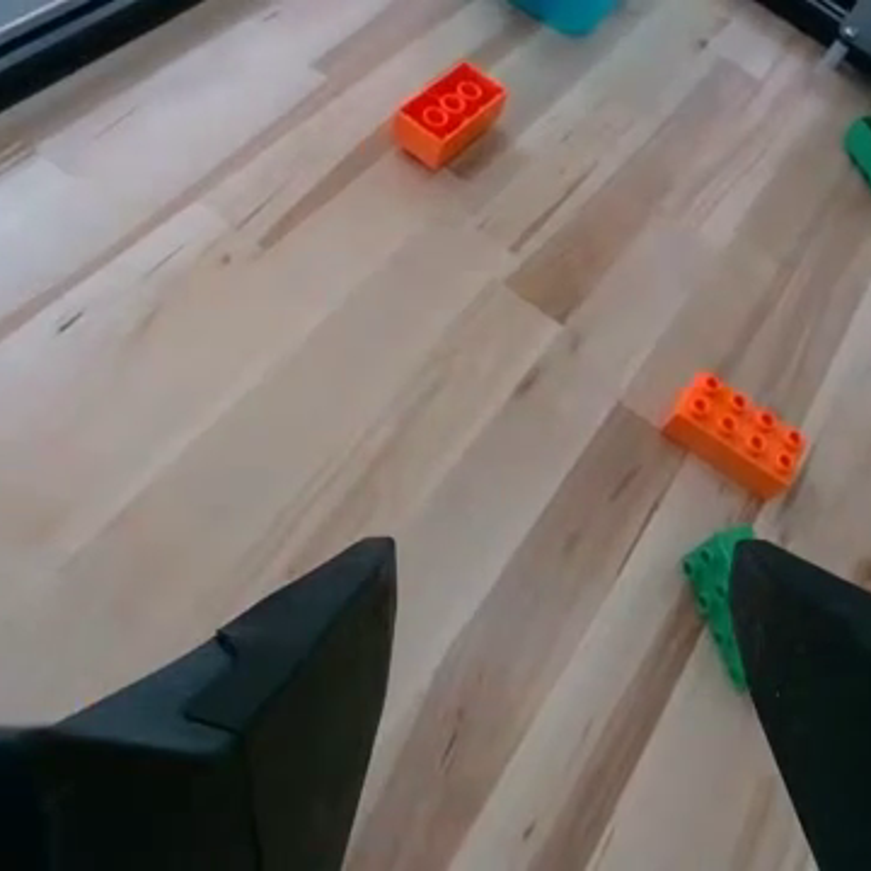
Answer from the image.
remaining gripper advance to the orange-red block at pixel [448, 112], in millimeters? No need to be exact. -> ~351 millimeters.
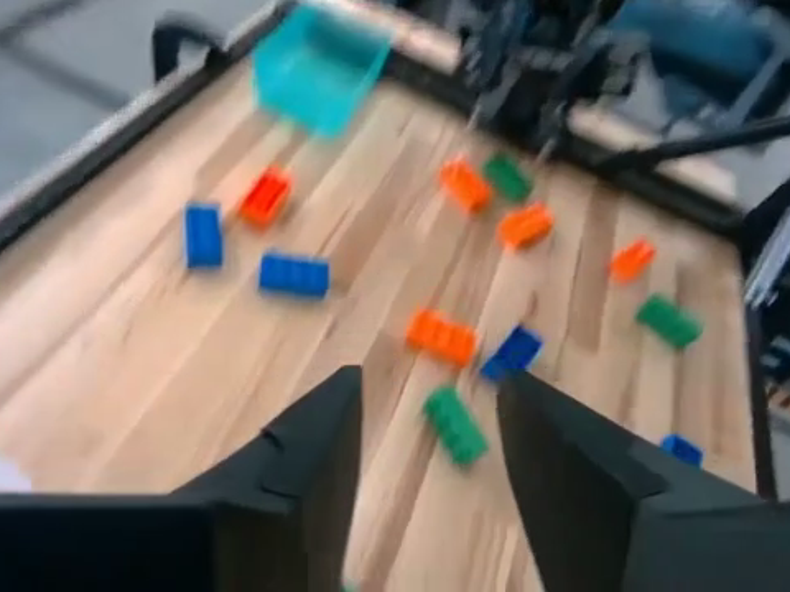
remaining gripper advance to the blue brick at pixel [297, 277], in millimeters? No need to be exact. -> ~375 millimeters.
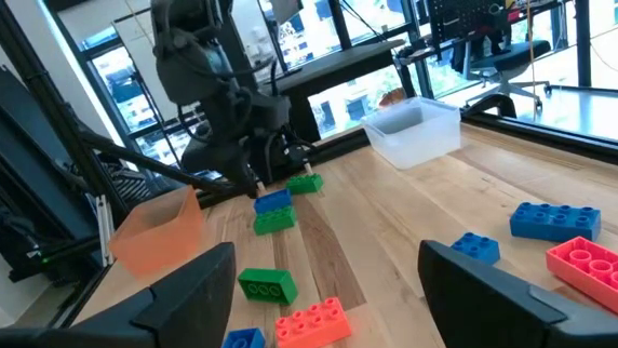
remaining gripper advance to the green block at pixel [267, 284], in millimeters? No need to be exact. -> ~228 millimeters.
